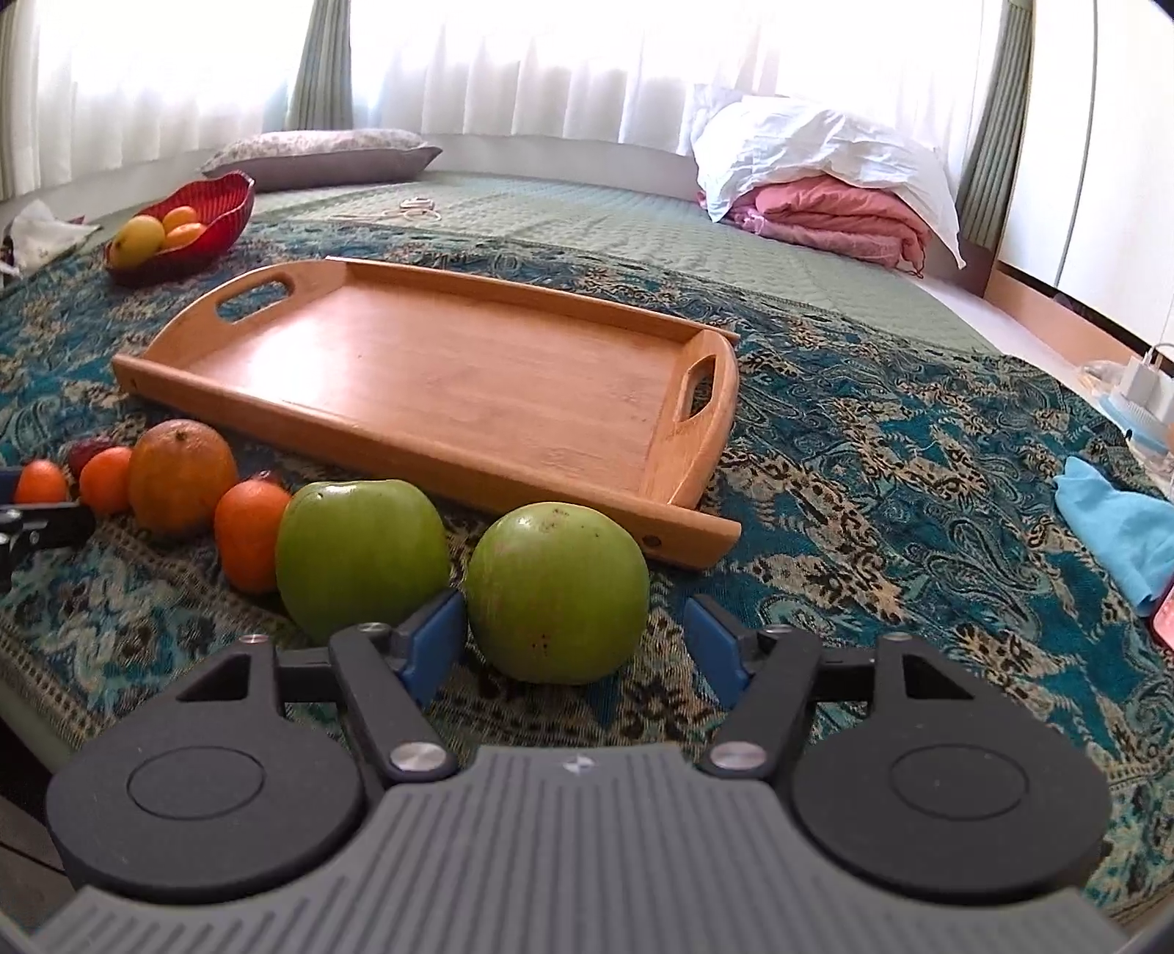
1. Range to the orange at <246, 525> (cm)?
The depth is 16.2 centimeters.
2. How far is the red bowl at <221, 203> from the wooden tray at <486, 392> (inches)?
About 23.0 inches.
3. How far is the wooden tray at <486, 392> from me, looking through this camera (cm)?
Depth: 30.5 centimeters.
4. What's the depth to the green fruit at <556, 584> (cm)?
It's 12.6 centimeters away.
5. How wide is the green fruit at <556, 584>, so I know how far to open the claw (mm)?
Best guess: 47 millimeters.
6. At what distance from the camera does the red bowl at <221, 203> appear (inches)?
Maybe 21.9 inches.
